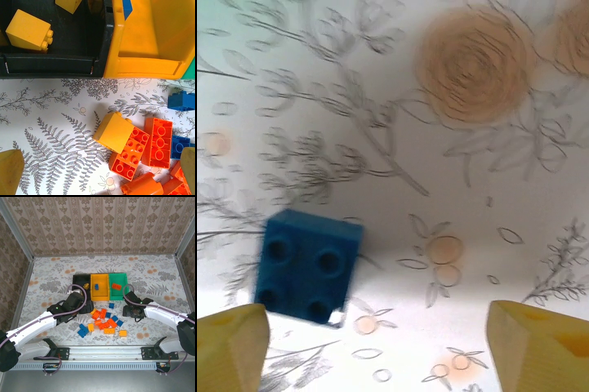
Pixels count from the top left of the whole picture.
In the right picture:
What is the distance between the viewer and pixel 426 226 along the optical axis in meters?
0.118

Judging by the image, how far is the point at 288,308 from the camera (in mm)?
102

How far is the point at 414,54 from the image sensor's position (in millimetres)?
109

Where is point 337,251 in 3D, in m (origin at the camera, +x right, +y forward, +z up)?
(-0.017, 0.099, -0.017)

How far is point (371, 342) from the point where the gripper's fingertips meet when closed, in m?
0.039

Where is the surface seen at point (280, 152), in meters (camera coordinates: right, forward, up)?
(-0.041, 0.114, 0.016)

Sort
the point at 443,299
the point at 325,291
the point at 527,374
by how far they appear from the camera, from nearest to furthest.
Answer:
the point at 527,374
the point at 325,291
the point at 443,299

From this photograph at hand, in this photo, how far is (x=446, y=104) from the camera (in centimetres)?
11.2

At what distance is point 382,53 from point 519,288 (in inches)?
3.90

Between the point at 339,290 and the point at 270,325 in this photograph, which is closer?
the point at 339,290

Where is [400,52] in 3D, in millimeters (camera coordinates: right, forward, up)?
(3, 109, 49)

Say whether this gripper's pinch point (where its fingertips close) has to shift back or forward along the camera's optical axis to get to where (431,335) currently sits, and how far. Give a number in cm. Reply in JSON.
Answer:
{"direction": "forward", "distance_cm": 3.1}

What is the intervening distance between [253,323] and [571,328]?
0.255 ft

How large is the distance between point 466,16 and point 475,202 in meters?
0.064

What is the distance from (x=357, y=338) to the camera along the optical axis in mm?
125

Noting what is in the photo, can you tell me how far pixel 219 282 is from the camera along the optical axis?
0.397ft

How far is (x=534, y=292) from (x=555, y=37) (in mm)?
91

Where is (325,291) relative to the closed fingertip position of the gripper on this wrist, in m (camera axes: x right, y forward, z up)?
(-0.018, 0.009, 0.005)

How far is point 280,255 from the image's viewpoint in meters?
0.099

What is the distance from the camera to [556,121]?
11.3 cm

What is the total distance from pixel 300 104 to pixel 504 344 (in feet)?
0.323

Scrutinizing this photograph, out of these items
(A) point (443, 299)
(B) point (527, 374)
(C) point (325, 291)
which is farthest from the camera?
(A) point (443, 299)

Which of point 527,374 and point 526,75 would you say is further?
point 526,75

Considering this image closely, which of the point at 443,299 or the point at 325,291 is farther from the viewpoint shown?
the point at 443,299

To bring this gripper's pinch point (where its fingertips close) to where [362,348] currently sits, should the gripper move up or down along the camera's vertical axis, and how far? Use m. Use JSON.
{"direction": "down", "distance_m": 0.025}

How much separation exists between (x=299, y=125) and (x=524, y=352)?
9.7cm

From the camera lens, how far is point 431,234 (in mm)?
119
